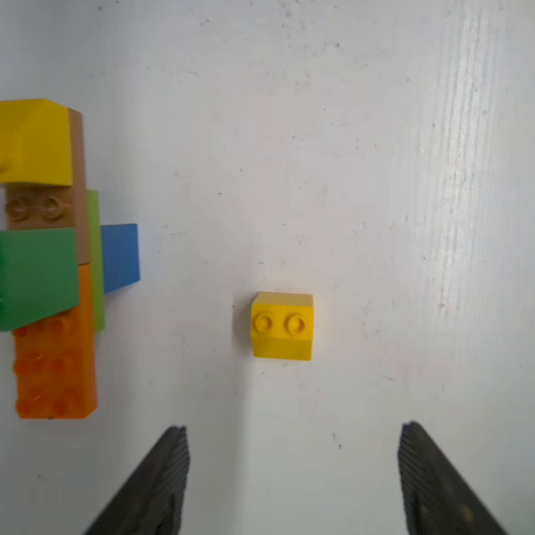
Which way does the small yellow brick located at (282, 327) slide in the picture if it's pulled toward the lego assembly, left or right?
left
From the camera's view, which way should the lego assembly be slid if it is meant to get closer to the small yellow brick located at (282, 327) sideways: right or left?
right
